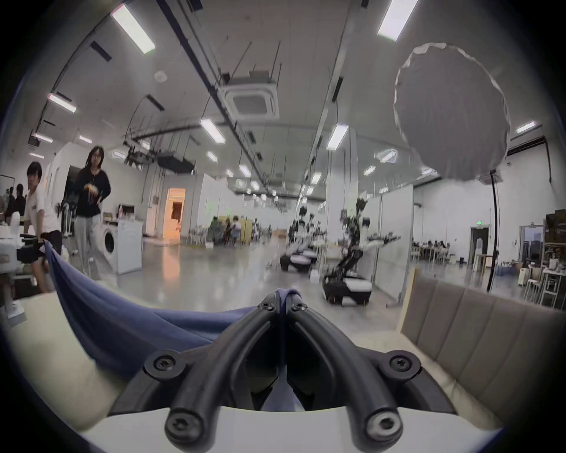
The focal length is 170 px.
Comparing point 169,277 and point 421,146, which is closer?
point 421,146

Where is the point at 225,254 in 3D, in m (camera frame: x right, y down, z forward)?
(-1.765, 0.867, 4.957)

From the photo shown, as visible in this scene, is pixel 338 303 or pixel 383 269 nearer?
pixel 338 303

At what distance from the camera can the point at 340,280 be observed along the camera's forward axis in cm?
213.4

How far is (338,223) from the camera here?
576.1 centimetres

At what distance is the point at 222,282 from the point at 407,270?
288.6cm

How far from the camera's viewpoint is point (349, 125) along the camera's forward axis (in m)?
5.452

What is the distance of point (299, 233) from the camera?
3869mm

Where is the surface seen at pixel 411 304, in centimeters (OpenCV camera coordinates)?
(65.9, 39.9, 63.7)

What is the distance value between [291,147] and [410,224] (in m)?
6.957

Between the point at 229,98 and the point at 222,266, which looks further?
the point at 222,266

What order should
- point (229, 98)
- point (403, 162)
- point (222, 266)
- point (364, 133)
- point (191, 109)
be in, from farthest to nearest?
point (403, 162) → point (364, 133) → point (191, 109) → point (222, 266) → point (229, 98)

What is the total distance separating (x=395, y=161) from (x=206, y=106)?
8752mm

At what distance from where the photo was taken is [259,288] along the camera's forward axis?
2572 millimetres

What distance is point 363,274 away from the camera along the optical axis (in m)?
3.345

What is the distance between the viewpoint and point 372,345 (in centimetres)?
58.5

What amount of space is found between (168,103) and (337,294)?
780.4 cm

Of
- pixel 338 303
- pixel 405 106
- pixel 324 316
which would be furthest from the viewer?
pixel 338 303

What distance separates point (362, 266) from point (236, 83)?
14.767 feet

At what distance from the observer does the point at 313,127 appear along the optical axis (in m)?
5.990

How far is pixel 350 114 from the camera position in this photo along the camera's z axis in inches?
189.69

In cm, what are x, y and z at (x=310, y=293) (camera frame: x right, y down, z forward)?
(43.8, 106.0, 251.3)

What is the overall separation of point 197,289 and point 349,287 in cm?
210.4
